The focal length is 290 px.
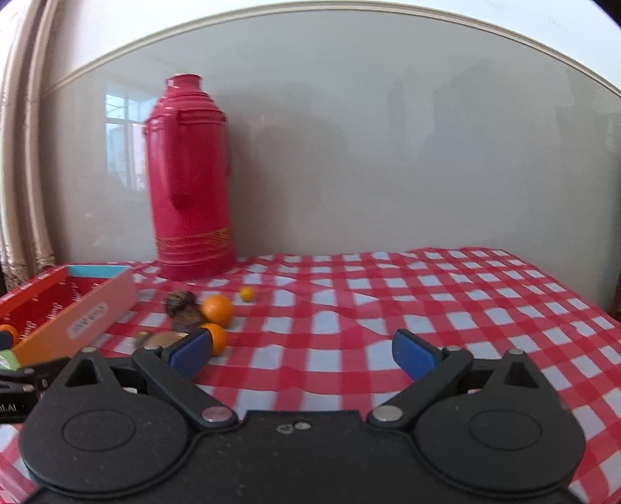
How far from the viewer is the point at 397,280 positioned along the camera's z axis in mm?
426

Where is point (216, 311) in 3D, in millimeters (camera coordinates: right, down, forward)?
(-96, 54, 310)

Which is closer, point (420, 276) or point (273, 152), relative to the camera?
point (420, 276)

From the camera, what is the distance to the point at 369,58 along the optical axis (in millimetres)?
463

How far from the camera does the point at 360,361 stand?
0.256m

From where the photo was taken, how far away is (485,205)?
1.748 feet

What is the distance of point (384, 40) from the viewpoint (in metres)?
0.446

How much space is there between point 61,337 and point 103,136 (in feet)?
1.838

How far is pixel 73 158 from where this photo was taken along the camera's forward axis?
22.06 inches

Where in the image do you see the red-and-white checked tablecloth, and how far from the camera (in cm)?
[427, 302], 34.8 cm

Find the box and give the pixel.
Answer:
(77, 306)

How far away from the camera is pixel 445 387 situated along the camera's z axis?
0.065 meters

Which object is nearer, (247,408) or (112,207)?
(247,408)

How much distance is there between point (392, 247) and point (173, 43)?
683 millimetres

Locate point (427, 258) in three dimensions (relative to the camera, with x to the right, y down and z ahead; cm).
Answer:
(23.6, -0.9, 51.0)

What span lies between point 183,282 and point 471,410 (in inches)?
18.26

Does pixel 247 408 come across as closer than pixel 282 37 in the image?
Yes

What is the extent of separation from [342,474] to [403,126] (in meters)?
0.590

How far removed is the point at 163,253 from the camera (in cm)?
45.9
